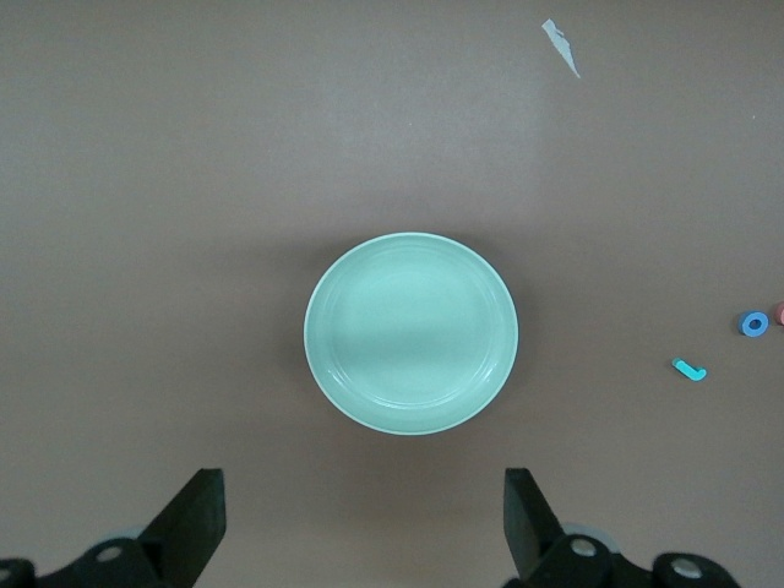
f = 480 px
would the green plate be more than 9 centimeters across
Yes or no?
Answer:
Yes
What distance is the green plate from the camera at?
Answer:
About 45.7 centimeters
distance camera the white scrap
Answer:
About 39.9 centimeters
